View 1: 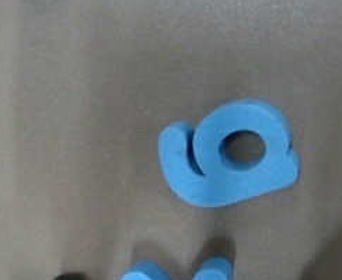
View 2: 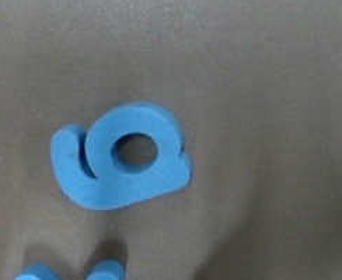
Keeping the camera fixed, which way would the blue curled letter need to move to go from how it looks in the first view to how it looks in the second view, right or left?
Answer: left
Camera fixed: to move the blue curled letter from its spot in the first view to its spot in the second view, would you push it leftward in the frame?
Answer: yes
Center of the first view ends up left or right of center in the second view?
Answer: left
